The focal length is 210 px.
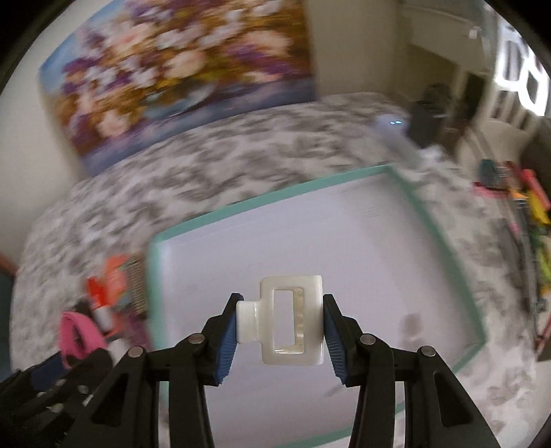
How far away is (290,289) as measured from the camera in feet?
0.374

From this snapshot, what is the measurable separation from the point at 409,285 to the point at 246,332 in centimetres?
16.5

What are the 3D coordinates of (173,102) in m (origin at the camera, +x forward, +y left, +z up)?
(0.319, 0.212, 0.282)

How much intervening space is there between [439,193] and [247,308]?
295mm

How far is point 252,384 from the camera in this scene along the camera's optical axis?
6.17 inches

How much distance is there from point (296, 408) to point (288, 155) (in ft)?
1.008

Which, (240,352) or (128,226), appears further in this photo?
(128,226)

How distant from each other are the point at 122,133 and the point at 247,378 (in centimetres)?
51.5

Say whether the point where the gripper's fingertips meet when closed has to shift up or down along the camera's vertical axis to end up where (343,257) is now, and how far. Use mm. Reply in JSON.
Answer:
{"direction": "up", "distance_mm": 22}

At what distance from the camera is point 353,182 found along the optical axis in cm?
22.9

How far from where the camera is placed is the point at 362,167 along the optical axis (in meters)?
0.263

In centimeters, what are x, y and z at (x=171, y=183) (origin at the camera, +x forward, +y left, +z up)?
(29.3, 16.9, 9.3)

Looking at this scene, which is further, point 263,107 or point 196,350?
point 263,107

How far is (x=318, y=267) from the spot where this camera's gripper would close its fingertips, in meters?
0.083

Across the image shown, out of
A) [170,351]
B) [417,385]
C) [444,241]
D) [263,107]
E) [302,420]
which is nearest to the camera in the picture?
[417,385]

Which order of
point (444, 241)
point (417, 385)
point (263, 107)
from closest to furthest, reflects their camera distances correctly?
point (417, 385)
point (444, 241)
point (263, 107)

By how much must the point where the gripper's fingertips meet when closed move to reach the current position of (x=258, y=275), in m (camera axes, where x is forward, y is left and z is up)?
(0.075, 0.021, 0.004)

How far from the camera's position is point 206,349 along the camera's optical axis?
74 mm

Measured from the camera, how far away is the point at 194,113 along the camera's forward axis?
348mm

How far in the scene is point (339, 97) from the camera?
377mm

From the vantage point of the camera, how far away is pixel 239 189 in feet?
0.873

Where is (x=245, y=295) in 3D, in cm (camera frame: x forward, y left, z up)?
(19.7, 3.2, -5.0)

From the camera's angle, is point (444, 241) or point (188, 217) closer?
point (444, 241)

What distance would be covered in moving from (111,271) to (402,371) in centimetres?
29.0

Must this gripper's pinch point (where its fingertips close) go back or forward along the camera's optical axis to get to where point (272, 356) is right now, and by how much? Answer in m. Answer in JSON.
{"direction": "back", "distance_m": 0.028}

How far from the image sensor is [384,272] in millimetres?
190

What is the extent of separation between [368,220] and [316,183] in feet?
0.232
